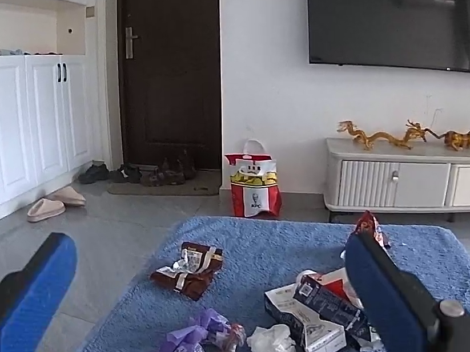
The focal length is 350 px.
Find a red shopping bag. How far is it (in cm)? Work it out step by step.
Pixel: (252, 169)
Opposite edges: (230, 182), (276, 176)
Size in the image = sqrt((276 - 230)**2 + (182 - 176)**2) = 46 px
Actual size ~ 24.6 cm
Distance from the camera = focal length * actual size / size in the image = 350 * 24.6 / 46 = 187.2 cm
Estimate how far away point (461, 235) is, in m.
1.395
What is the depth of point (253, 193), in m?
1.778
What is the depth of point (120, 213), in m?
1.938
